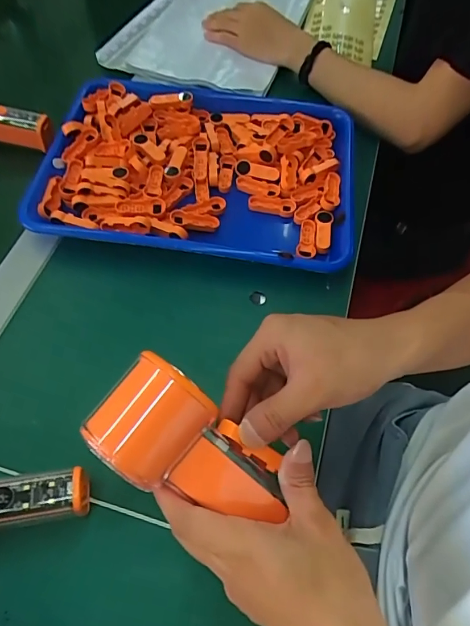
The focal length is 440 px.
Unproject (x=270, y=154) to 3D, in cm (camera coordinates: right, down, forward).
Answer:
(3.9, -17.4, 48.4)

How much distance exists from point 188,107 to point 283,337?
0.367 metres

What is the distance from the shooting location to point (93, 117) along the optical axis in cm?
49.8

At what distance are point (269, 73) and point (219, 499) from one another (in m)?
0.555

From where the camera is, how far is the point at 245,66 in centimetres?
59.1

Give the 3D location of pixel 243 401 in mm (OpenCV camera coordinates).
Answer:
(5, 54, 271)

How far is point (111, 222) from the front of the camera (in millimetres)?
432

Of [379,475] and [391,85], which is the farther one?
[391,85]

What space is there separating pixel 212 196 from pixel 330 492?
0.322 m

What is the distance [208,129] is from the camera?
507mm

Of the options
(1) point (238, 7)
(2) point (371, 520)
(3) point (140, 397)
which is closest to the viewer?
(3) point (140, 397)

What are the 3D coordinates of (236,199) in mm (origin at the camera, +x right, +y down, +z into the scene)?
(2, -123, 477)

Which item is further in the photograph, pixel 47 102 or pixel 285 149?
pixel 47 102

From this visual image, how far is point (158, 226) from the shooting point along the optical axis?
0.437m

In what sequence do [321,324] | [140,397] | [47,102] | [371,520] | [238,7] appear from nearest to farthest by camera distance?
[140,397] < [321,324] < [371,520] < [238,7] < [47,102]

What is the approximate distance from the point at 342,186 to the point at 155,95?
237 mm

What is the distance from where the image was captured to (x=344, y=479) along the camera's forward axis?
42.4cm

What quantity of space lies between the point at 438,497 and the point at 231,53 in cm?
56.6

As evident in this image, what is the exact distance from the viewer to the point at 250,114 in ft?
1.714

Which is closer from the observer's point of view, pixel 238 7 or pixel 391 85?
pixel 391 85

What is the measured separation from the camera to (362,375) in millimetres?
249

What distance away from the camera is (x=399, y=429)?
425 millimetres

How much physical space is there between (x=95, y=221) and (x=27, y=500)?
0.263m
